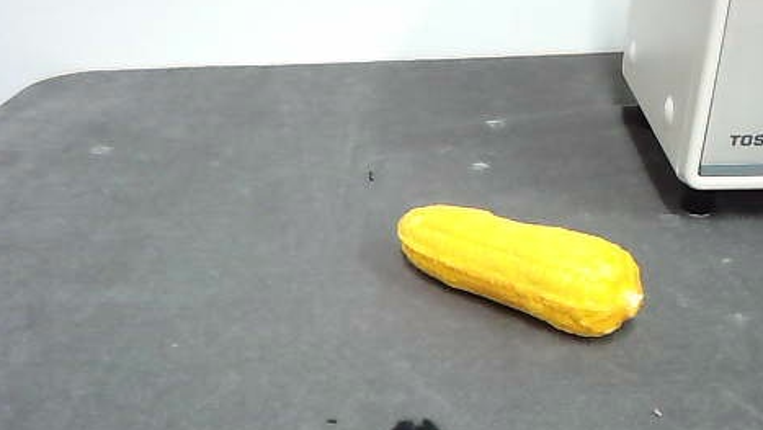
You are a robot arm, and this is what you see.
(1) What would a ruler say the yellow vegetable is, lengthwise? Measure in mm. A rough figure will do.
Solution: around 129 mm
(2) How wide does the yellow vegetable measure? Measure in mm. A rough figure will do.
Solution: I'd put it at 40 mm.
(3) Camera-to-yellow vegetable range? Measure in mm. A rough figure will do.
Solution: About 343 mm.
